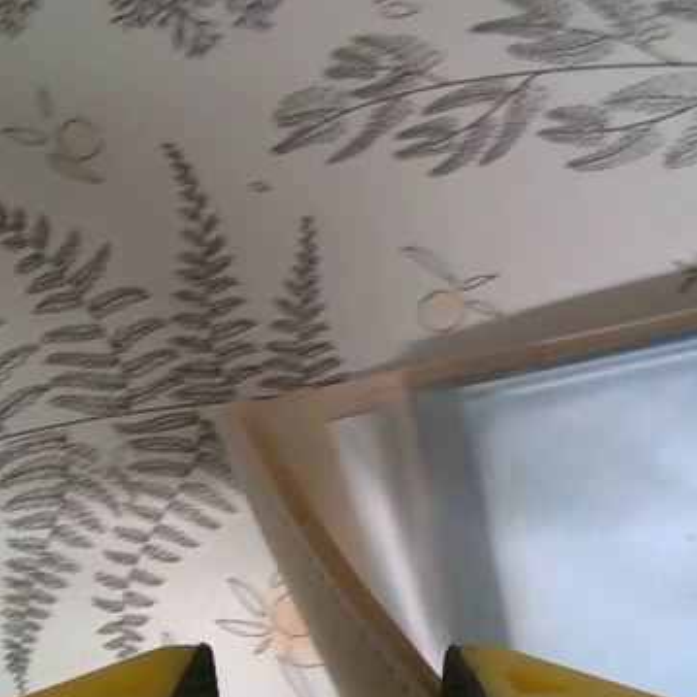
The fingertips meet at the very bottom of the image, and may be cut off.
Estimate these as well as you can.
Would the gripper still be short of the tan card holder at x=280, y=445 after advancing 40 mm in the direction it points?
Yes
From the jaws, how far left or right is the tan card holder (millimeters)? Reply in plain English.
Close to 9 mm to the left.
